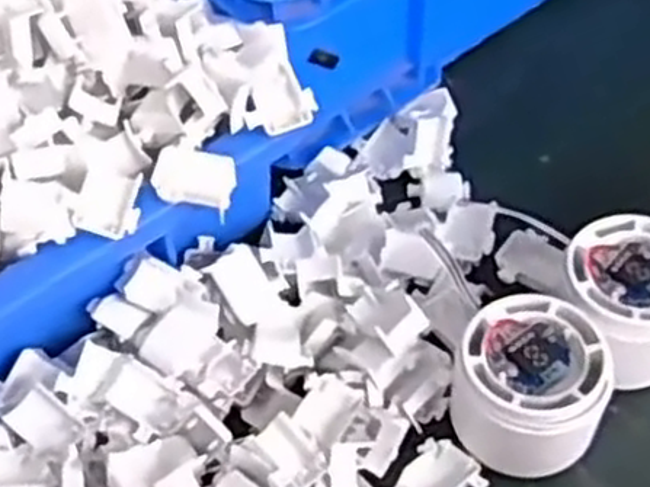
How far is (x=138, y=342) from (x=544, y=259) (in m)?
0.177

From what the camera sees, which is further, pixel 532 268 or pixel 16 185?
pixel 532 268

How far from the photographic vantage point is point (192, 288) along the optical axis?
424 mm

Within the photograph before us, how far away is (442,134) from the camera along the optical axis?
51.6 centimetres

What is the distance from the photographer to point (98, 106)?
41.7cm

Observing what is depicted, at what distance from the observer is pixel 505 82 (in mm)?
551

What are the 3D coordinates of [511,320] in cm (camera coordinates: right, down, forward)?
(7.3, 3.0, 40.3)

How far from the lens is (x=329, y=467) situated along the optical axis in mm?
387

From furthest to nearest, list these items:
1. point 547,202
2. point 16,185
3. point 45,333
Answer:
point 547,202 > point 45,333 > point 16,185

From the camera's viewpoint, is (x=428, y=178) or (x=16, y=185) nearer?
(x=16, y=185)

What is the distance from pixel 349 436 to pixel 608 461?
0.352 ft

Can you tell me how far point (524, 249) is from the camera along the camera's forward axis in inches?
17.76

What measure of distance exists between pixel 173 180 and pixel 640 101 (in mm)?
276

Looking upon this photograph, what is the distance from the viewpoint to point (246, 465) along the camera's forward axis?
14.93 inches

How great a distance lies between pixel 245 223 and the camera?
1.530ft

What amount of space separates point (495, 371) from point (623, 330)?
54 mm

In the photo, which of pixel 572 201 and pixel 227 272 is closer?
pixel 227 272

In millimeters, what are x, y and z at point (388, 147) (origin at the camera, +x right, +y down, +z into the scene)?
(32, -48, 514)

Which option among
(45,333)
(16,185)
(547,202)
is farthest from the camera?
(547,202)

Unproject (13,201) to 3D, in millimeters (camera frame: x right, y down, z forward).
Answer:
(-117, -16, 374)

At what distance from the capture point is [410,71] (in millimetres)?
536

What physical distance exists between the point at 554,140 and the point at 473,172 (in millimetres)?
52

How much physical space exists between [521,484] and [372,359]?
0.077 m
